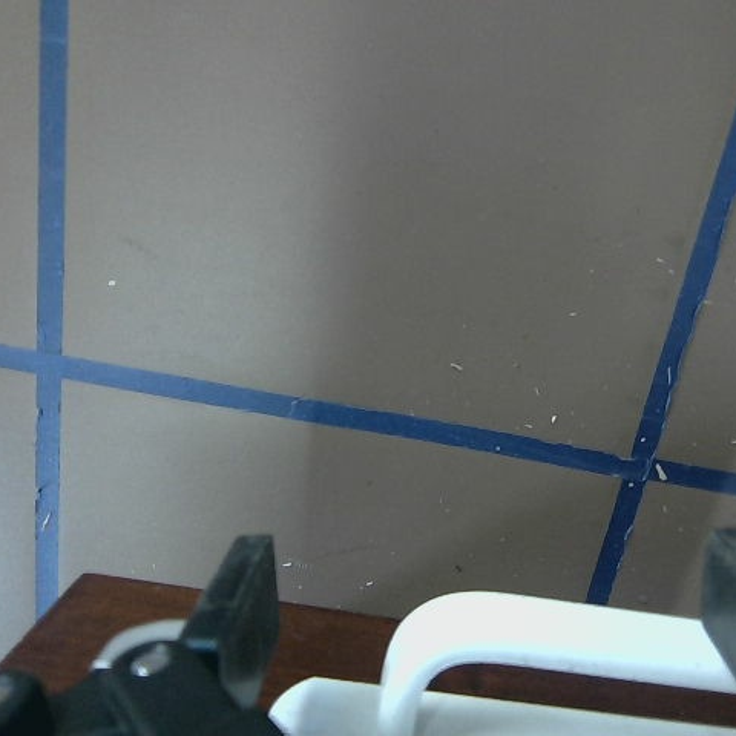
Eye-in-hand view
Looking through the gripper camera, what's the vertical distance between the gripper's aim line and the handle at column 454, row 629?
Answer: down 19 mm
